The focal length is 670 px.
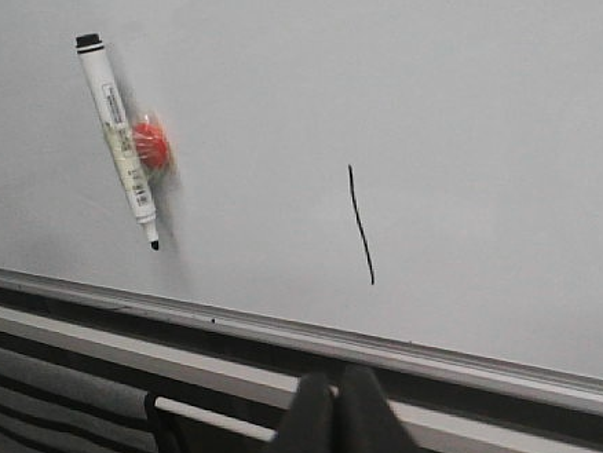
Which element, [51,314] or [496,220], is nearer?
[496,220]

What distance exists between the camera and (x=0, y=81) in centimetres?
50.0

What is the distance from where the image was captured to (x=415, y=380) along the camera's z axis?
397mm

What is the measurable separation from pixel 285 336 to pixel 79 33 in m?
0.228

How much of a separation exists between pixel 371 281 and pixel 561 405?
0.117 meters

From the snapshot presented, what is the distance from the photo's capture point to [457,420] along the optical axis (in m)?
0.391

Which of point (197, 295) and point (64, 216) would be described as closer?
point (197, 295)

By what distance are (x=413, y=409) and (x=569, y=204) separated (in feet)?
0.579

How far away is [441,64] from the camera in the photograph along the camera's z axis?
29.8 centimetres

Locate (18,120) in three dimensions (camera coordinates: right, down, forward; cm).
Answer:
(-20.5, -7.7, 50.8)

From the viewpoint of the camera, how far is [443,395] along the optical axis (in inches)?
15.53

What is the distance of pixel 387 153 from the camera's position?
0.333 metres

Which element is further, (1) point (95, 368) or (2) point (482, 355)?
(1) point (95, 368)

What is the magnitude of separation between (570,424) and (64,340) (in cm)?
44.9

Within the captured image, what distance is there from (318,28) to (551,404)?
220 millimetres

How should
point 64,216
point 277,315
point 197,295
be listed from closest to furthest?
point 277,315
point 197,295
point 64,216

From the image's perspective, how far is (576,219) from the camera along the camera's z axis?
0.954 feet

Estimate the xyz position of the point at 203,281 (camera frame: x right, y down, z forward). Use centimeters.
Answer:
(-6.7, 3.8, 46.4)

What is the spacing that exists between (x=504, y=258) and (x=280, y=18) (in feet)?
0.528

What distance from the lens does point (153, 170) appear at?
43.0 cm

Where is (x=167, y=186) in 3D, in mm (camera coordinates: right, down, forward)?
(-86, -26, 443)

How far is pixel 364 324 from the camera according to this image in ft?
1.288

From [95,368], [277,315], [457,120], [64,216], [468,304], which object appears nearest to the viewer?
[457,120]
